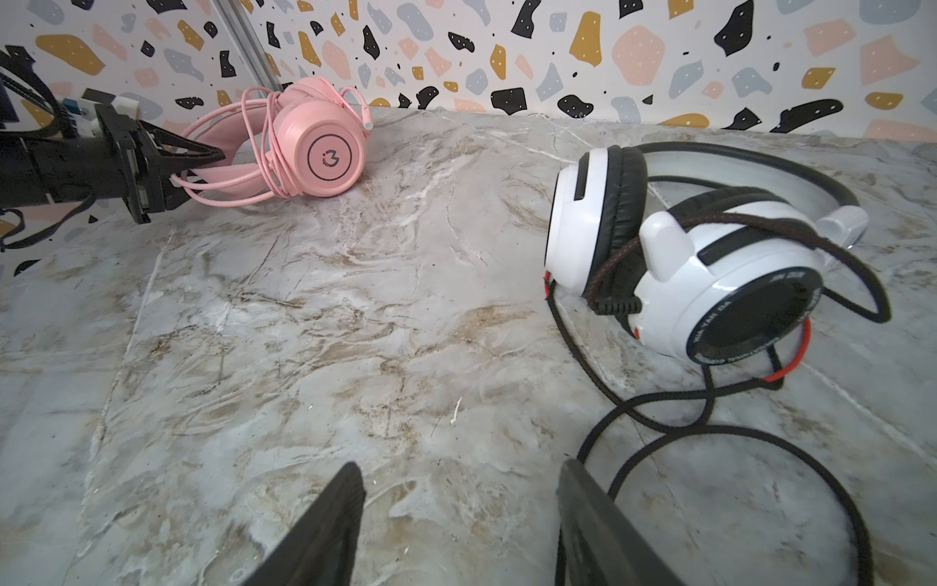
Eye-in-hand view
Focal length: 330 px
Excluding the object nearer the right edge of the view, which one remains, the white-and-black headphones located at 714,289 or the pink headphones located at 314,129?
The pink headphones.
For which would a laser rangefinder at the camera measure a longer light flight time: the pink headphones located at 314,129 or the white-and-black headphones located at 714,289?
The pink headphones.
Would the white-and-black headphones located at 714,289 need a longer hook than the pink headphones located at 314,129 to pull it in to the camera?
No.
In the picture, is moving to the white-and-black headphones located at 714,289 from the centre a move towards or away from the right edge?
Towards.
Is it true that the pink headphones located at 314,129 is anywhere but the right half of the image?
Yes.
